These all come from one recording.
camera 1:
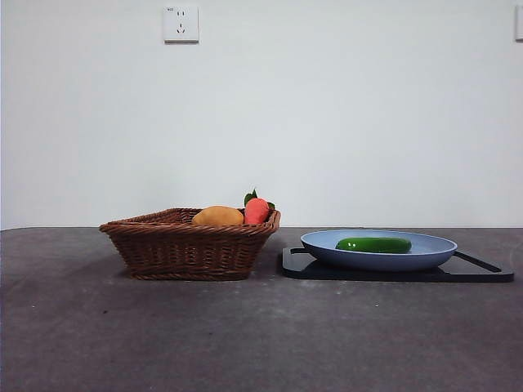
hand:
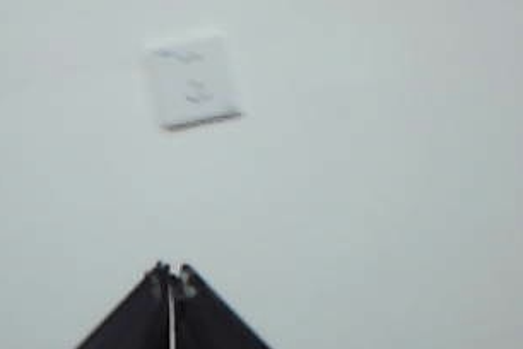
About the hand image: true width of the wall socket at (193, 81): 9.0 centimetres
